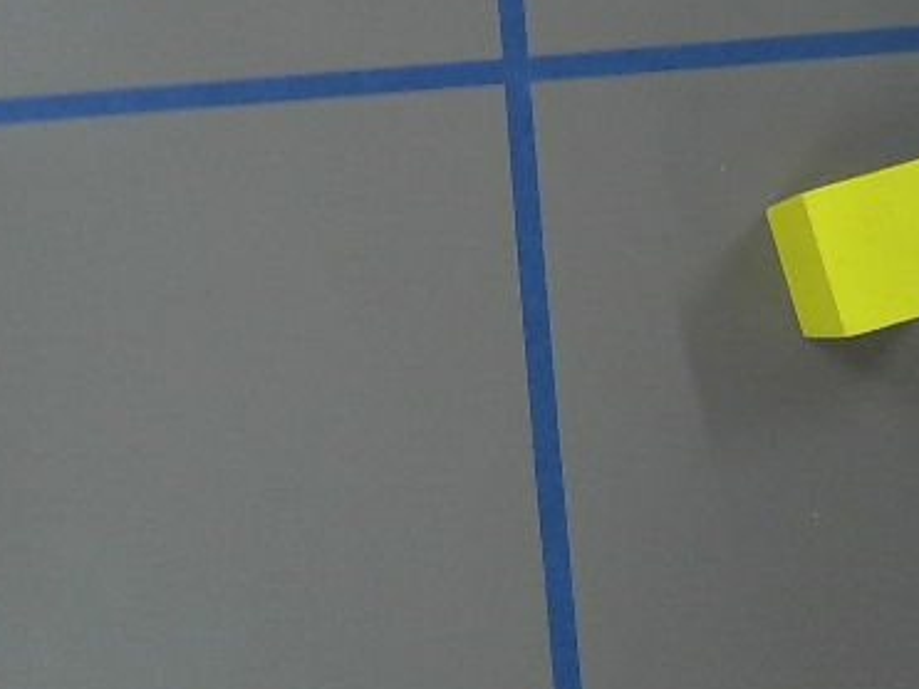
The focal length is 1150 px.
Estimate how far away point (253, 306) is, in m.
0.439
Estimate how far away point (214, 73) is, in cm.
44.9
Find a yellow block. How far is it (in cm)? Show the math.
Pixel: (875, 246)
Edges: (854, 179), (898, 324)
Apparent size = sqrt((898 - 854)**2 + (324 - 179)**2) = 152 px
Actual size ~ 5.0 cm
Depth = focal length * actual size / apparent size = 1150 * 5.0 / 152 = 37.8 cm
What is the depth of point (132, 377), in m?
0.437
